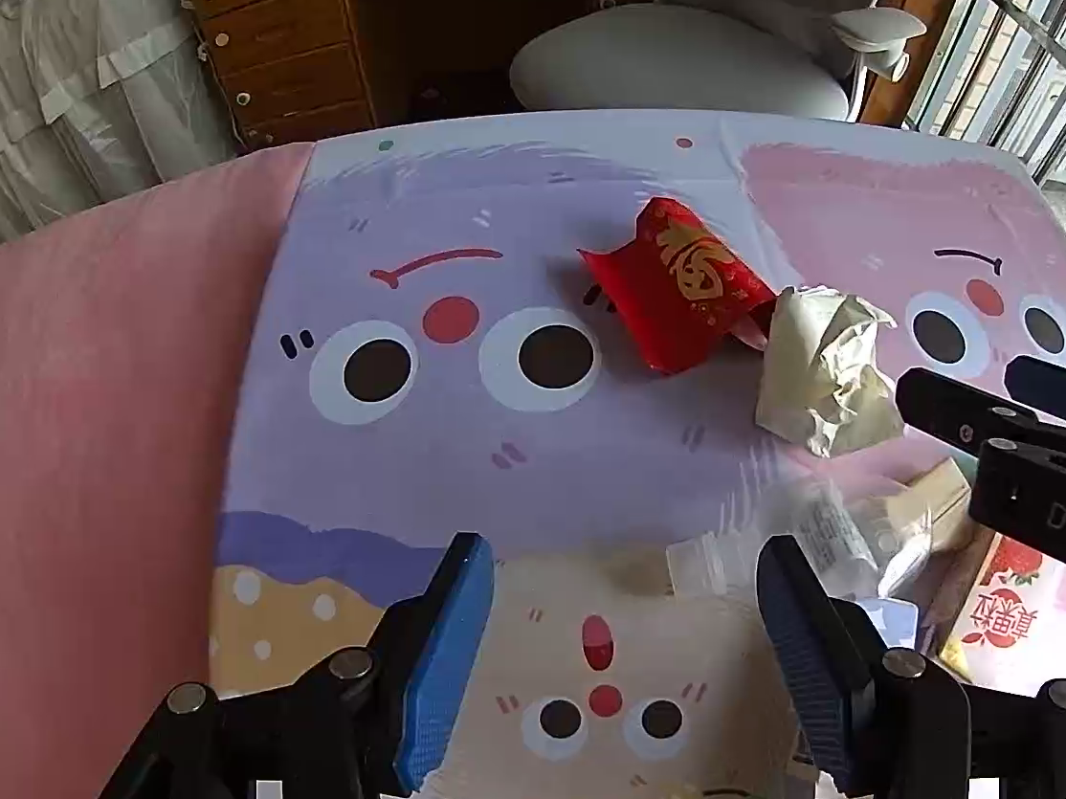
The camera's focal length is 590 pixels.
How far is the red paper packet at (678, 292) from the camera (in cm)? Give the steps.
Actual size ≈ 7.1 cm
Edge pixels: (628, 330), (734, 252)
Apparent size = √((734 − 628)² + (330 − 252)²) = 132 px
Distance from the camera = focal length × actual size ÷ apparent size = 590 × 7.1 ÷ 132 = 31.7 cm
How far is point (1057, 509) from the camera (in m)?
0.098
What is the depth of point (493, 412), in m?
0.303
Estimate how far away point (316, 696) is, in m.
0.066
